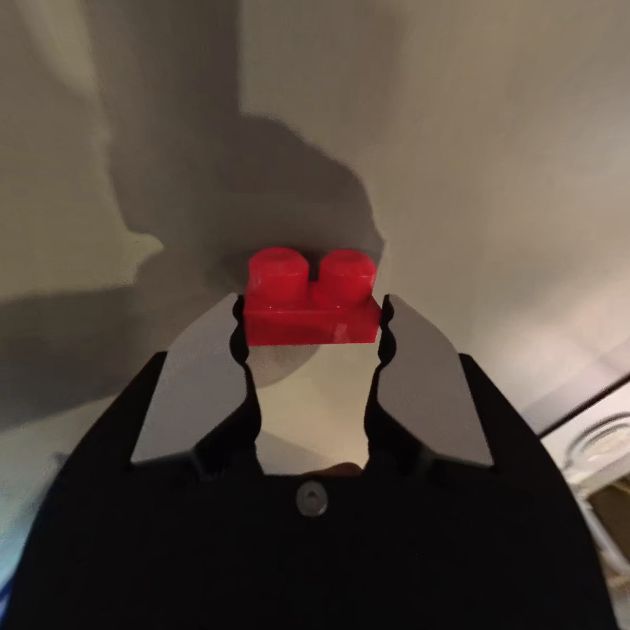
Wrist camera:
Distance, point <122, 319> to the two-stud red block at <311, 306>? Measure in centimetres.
10.7 cm

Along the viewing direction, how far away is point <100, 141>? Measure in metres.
0.105 m

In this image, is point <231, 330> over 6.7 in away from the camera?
No

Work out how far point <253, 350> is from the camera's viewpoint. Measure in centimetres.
17.0 cm

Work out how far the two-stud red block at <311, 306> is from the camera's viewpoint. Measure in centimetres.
11.9 cm

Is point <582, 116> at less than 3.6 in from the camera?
No

